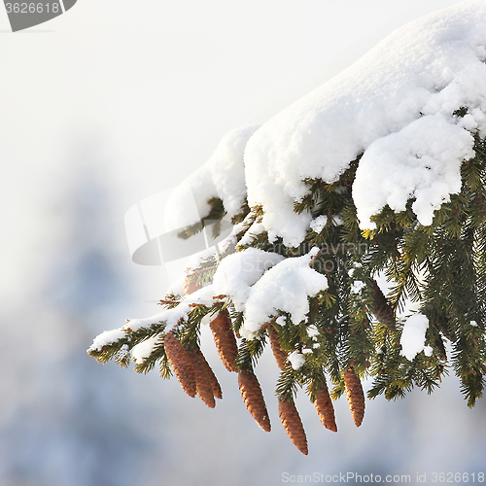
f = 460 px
width of the pine cone at [180, 364]? Report lengths in millimeters. Roughly is fine. Leave out the unit.
33
The pine cone at [180, 364] length? Report lengths in millimeters. Roughly is fine. Leave out the unit.
110
